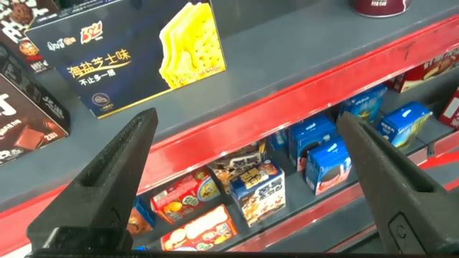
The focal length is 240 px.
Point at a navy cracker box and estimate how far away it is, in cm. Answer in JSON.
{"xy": [136, 58], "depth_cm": 23.9}
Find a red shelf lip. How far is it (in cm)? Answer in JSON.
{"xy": [287, 107], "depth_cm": 25.9}
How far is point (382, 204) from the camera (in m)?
0.087
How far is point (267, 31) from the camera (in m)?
0.332
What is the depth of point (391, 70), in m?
0.284
